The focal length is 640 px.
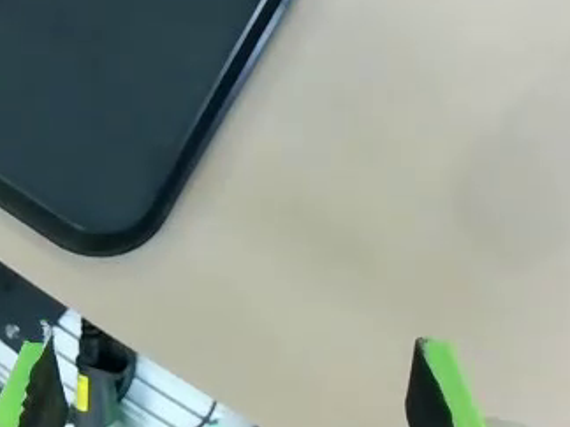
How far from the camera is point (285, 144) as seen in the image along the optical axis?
390 millimetres

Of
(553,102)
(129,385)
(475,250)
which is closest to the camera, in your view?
(553,102)

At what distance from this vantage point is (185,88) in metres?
0.38

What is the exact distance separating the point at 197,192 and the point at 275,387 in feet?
0.49

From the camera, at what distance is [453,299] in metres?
0.41

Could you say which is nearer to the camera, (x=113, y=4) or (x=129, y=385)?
(x=113, y=4)

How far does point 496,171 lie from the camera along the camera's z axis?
0.38 metres

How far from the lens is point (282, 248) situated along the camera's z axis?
0.41 m

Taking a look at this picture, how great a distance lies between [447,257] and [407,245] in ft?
0.09

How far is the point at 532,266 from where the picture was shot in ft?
1.30

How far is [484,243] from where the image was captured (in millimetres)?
395

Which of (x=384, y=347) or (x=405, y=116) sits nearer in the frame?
(x=405, y=116)

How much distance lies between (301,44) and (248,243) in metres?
0.13

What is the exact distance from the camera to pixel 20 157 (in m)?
0.41

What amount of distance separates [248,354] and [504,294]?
177 millimetres

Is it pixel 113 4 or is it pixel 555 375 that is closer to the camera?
pixel 113 4

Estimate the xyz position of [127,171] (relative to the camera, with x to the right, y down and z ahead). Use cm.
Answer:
(-10.1, -2.7, 40.2)

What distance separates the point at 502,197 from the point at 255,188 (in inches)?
6.12

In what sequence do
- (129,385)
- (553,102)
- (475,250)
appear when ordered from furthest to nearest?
(129,385), (475,250), (553,102)

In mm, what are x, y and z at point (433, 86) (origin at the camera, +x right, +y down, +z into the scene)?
(90, -75, 371)

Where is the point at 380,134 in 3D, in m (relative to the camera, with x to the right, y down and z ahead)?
(0.059, -0.048, 0.382)

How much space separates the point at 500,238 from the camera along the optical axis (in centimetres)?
39.3

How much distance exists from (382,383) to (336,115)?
7.38 inches
